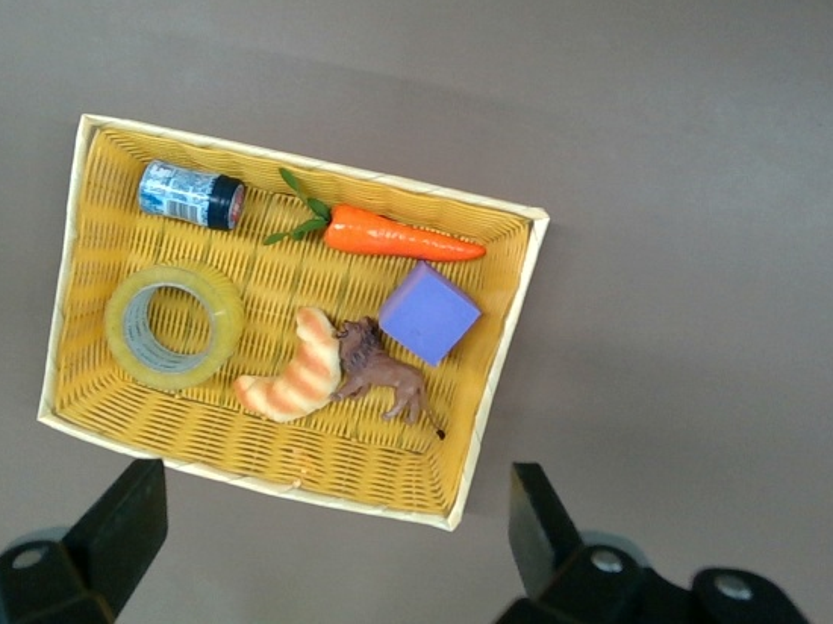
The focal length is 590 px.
<question>Which side of the striped croissant at 290,396 do I put my fingers on to slide it farther from the gripper, left or right, in the camera view?
Options: right | left</question>
<answer>right</answer>
<question>Would panning the wrist camera slightly right bring the striped croissant at 290,396 nearer the image centre?
Options: yes | no</question>
<answer>no</answer>
